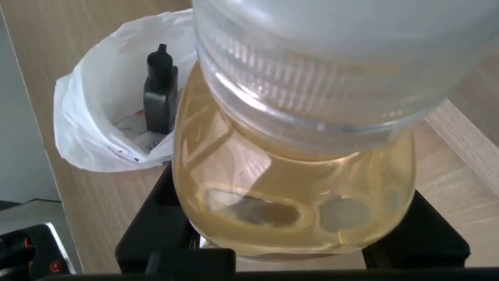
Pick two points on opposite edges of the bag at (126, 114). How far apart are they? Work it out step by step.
True size ≈ 22.3 cm
Opposite edges: (119, 28), (132, 170)
Size in the image = √((132 − 119)² + (170 − 28)²) = 143 px
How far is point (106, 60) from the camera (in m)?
0.377
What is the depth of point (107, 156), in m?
0.328
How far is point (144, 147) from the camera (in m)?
0.393
